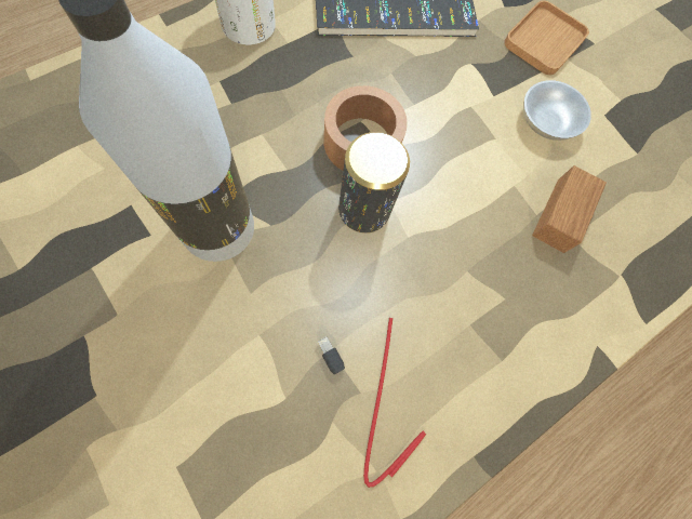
(1) Tell me the distance from the viewpoint to the spot at pixel (162, 185). Report lengths in inches. Answer in JSON.
Solution: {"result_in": 12.6}
(2) Length of the straight line joining the tray at (546, 37) and the spot at pixel (347, 106) in inches? Answer in JSON.
Solution: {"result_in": 14.0}
(3) Where along the depth axis is the can at (372, 181), counting from the camera in inches? Answer in JSON.
Solution: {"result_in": 16.1}
(4) distance from the spot at pixel (162, 185) to the can at (372, 181) in inches? Answer in JSON.
Solution: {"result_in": 7.4}
